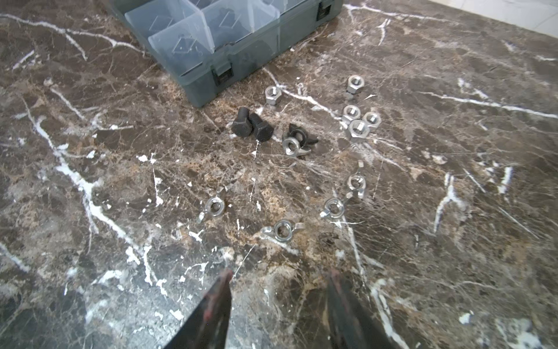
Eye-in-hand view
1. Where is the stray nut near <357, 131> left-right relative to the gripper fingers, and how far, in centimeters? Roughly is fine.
It comes to 10cm to the right.
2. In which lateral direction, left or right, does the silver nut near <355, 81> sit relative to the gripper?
Right!
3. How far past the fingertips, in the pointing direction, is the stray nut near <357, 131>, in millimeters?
174mm or so.
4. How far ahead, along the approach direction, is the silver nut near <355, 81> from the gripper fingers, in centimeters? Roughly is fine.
Roughly 23cm ahead of the tips.
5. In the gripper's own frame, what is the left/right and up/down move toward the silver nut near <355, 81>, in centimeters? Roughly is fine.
Shift 10cm to the right and 7cm up.
